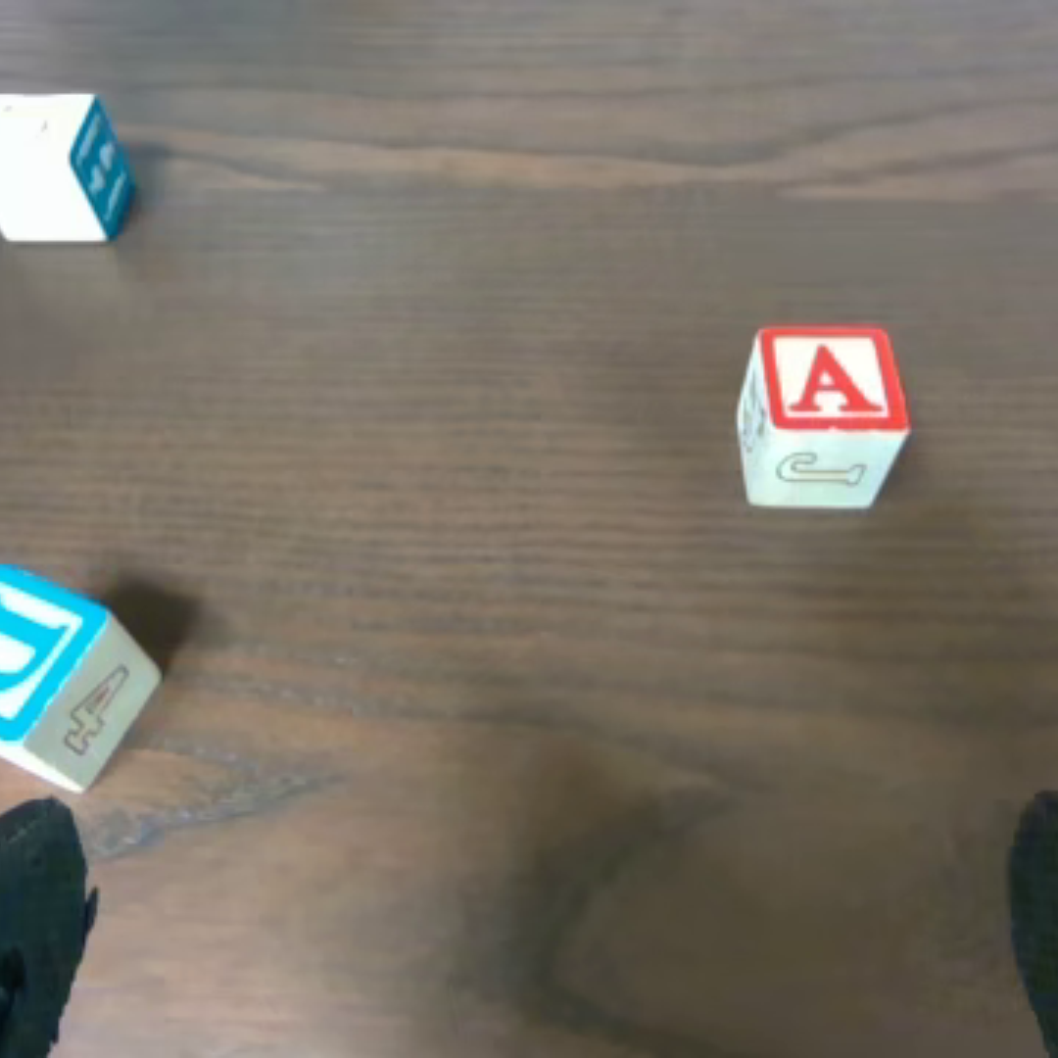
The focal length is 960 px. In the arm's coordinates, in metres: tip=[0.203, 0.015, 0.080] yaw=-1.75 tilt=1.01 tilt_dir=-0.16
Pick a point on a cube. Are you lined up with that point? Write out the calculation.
Cube: pixel (824, 398)
Where the gripper would land if lowered vertically: (545, 999)
Offset right in the image ≈ 0.061 m
Offset up in the image ≈ 0.114 m
Image right, in the arm's axes = (cos(yaw), sin(yaw)) = (cos(-1.75), sin(-1.75)) = (-0.178, -0.984)
Image up, in the arm's axes = (-sin(yaw), cos(yaw)) = (0.984, -0.178)
Move = offset right · image right + offset up · image up = 0.061 · (-0.178, -0.984) + 0.114 · (0.984, -0.178) = (0.101, -0.080) m
New position = tip + move = (0.203, 0.015) + (0.101, -0.080) = (0.304, -0.065) m
Length of the move = √(0.101² + (-0.080)²) = 0.129 m
Lined up (within 0.02 m)? 0.129 ≥ 0.02, so no
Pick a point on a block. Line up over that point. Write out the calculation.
Block: pixel (33, 677)
Where the gripper would land if lowered vertically: (545, 999)
Offset right in the image ≈ -0.092 m
Offset up in the image ≈ 0.048 m
Image right, in the arm's axes = (cos(yaw), sin(yaw)) = (cos(-1.75), sin(-1.75)) = (-0.178, -0.984)
Image up, in the arm's axes = (-sin(yaw), cos(yaw)) = (0.984, -0.178)
Move = offset right · image right + offset up · image up = -0.092 · (-0.178, -0.984) + 0.048 · (0.984, -0.178) = (0.064, 0.082) m
New position = tip + move = (0.203, 0.015) + (0.064, 0.082) = (0.267, 0.097) m
Length of the move = √(0.064² + 0.082²) = 0.104 m
Already lined up (within 0.02 m)? 0.104 ≥ 0.02, so no
